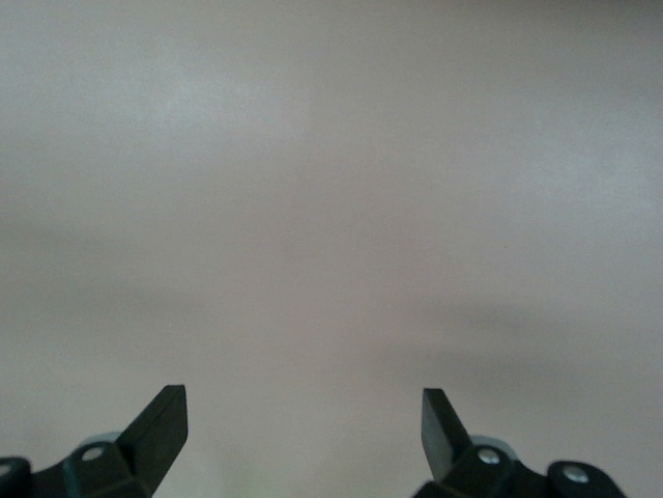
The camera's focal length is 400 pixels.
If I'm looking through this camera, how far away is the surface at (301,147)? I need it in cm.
The surface at (301,147) sits about 53 cm away.
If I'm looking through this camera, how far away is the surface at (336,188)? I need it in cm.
The surface at (336,188) sits about 53 cm away.
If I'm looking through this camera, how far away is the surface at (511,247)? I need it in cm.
The surface at (511,247) sits about 53 cm away.
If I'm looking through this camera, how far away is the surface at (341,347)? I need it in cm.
The surface at (341,347) sits about 57 cm away.
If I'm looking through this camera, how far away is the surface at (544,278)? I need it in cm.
The surface at (544,278) sits about 54 cm away.
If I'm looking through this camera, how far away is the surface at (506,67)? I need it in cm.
The surface at (506,67) sits about 50 cm away.
